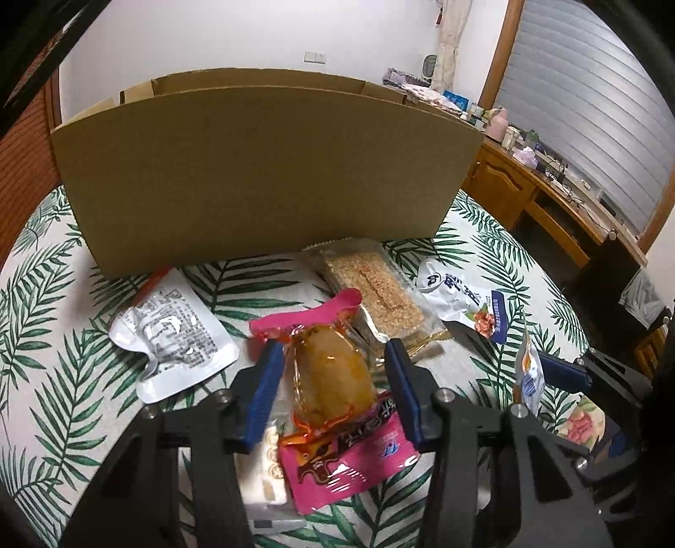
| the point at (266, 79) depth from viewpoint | 25.4 cm |
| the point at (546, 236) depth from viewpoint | 110.6 cm |
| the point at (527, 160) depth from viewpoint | 97.4 cm |
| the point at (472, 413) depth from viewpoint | 6.6 cm |
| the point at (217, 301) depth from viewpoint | 15.6 cm |
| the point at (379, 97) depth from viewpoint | 27.5 cm |
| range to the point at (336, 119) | 12.3 cm |
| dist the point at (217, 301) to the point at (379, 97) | 31.2 cm |
